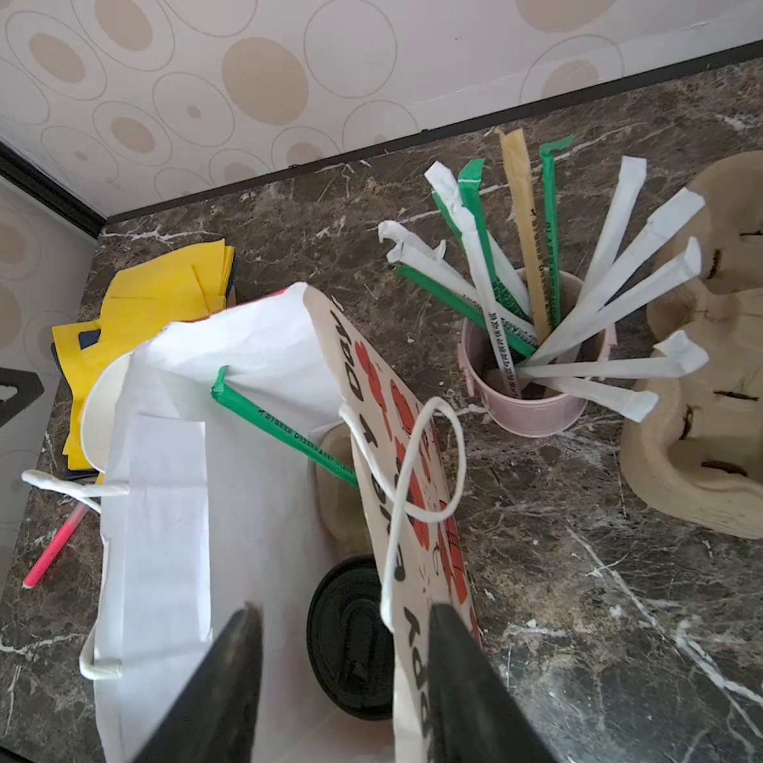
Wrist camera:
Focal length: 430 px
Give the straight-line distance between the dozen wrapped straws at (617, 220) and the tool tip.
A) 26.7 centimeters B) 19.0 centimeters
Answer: A
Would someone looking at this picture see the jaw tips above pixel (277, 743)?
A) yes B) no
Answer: A
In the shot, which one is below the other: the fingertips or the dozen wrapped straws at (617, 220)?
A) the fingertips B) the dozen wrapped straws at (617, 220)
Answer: A
